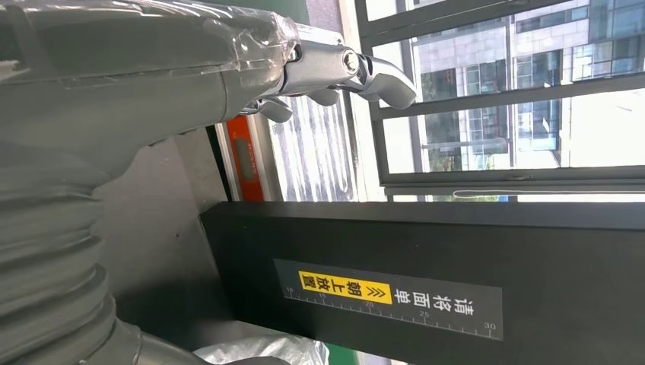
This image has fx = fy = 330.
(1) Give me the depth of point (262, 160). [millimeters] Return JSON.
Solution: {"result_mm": 410}
